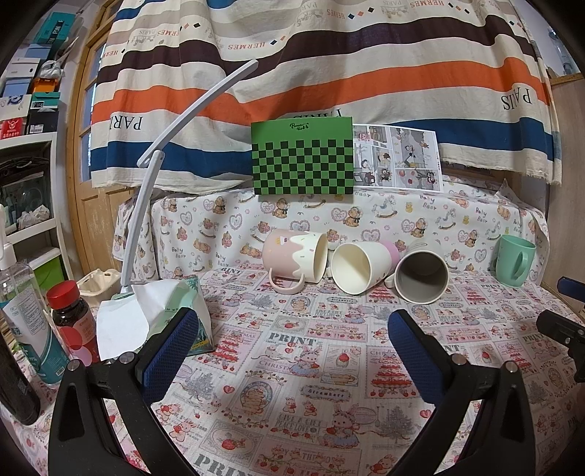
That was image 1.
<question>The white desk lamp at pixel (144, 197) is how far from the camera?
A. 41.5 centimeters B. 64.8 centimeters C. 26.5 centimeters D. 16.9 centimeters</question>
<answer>C</answer>
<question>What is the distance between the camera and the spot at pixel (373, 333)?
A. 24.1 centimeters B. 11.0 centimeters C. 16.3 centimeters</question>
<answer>A</answer>
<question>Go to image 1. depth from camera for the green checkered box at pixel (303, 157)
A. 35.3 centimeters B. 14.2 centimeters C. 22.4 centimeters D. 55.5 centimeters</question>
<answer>A</answer>
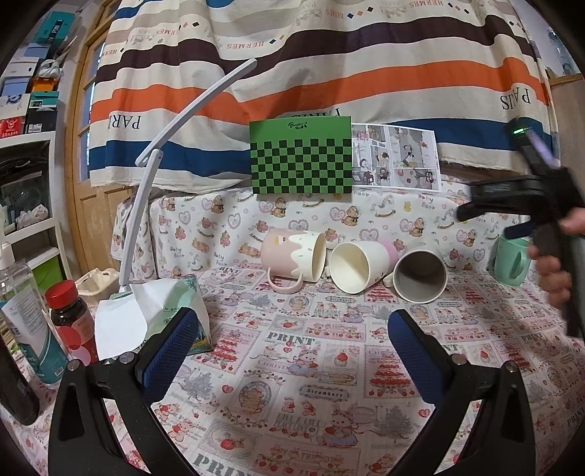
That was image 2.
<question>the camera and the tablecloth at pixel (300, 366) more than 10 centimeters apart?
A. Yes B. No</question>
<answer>A</answer>
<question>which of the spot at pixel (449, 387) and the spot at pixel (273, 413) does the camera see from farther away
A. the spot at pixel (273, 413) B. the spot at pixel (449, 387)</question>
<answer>A</answer>
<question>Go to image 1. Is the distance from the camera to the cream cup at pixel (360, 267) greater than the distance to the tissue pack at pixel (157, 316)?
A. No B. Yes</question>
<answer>B</answer>
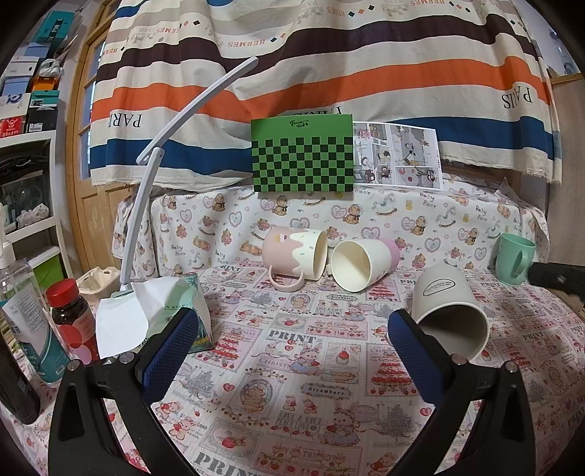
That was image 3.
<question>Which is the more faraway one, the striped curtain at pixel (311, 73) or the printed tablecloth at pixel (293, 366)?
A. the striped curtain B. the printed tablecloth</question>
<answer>A</answer>
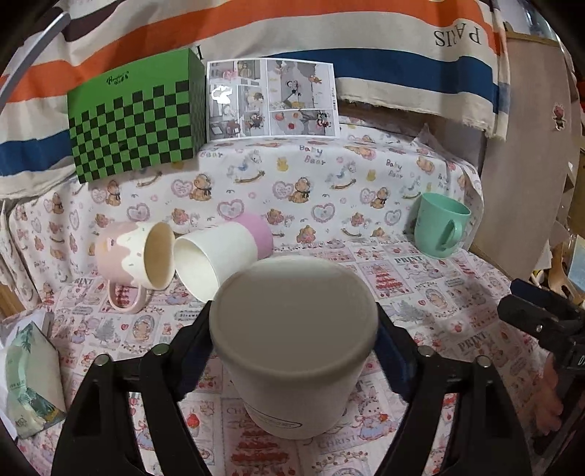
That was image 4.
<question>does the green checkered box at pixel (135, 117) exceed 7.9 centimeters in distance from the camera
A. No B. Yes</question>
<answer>B</answer>
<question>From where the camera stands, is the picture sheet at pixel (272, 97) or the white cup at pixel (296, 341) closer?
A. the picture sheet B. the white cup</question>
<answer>B</answer>
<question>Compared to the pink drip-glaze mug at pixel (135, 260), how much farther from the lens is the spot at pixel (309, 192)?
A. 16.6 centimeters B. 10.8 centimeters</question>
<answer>B</answer>
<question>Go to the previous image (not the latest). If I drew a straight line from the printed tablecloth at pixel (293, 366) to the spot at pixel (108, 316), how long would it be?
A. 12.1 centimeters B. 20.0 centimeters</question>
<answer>B</answer>
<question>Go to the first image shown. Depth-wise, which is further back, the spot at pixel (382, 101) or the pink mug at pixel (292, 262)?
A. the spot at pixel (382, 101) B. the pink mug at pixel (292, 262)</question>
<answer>A</answer>
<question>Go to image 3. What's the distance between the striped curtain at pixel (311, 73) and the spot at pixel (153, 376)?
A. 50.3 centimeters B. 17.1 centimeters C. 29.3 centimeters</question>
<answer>A</answer>
